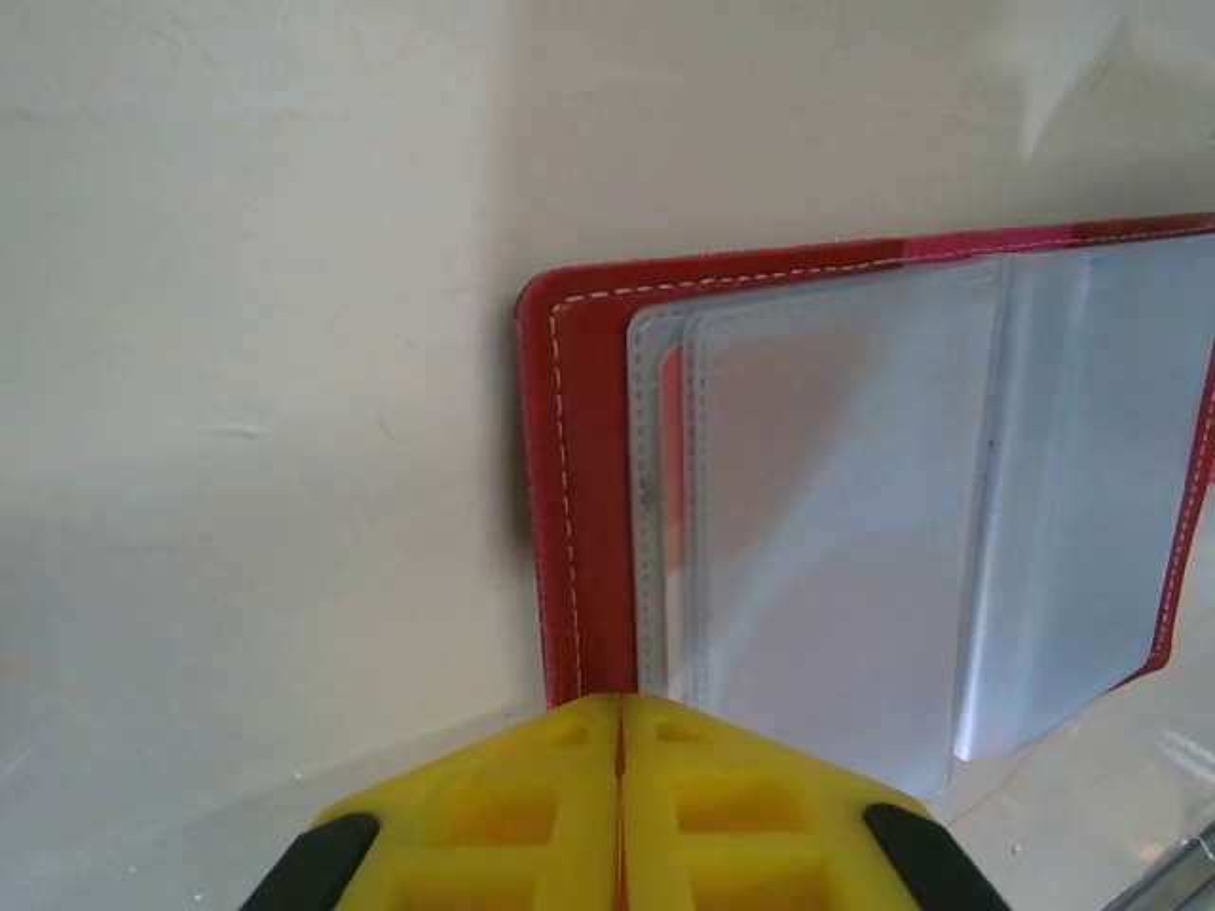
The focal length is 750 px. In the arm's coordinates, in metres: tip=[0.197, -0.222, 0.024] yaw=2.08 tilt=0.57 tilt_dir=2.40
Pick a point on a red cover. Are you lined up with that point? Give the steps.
Red cover: pixel (576, 312)
Spot straight below the gripper: (584, 694)
Offset right in the image: about -0.003 m
Offset up in the image: about 0.052 m
Image right, in the arm's axes = (cos(yaw), sin(yaw)) = (cos(2.08), sin(2.08)) = (-0.487, 0.873)
Image up, in the arm's axes = (-sin(yaw), cos(yaw)) = (-0.873, -0.487)
Move = offset right * image right + offset up * image up = -0.003 * (-0.487, 0.873) + 0.052 * (-0.873, -0.487) = (-0.044, -0.028) m
Target = tip + move = (0.197, -0.222) + (-0.044, -0.028) = (0.153, -0.250) m
Length of the move = sqrt((-0.044)^2 + (-0.028)^2) = 0.052 m
Lined up (within 0.02 m)? 0.052 >= 0.02, so no
